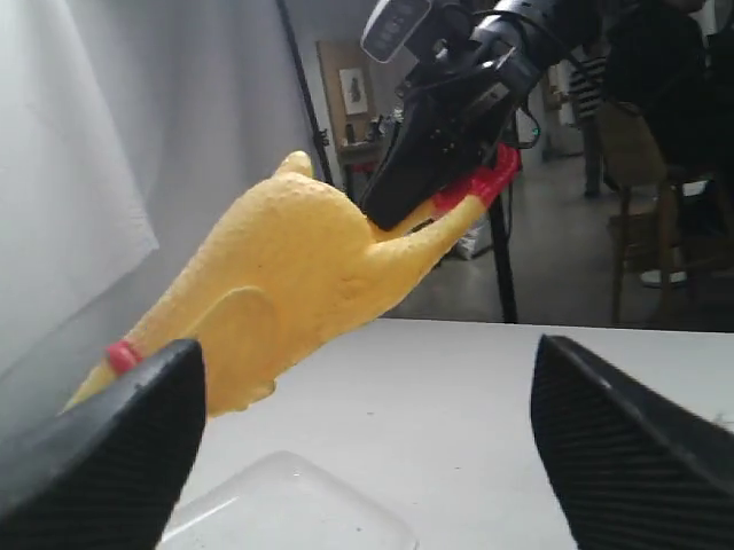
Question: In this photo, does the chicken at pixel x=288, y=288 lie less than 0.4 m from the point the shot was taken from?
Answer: Yep

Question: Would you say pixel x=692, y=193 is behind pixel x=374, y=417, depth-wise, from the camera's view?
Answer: Yep

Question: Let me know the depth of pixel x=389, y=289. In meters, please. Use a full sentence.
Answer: The camera sees pixel x=389, y=289 at a depth of 0.272 m.

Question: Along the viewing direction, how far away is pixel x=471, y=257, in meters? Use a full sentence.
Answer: Pixel x=471, y=257 is at a depth of 2.925 m.

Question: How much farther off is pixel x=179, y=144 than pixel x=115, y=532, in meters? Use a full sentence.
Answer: Pixel x=179, y=144 is farther from the camera than pixel x=115, y=532 by 0.886 m.

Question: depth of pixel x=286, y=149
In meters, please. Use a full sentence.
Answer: Measured from the camera, pixel x=286, y=149 is 1.111 m away.

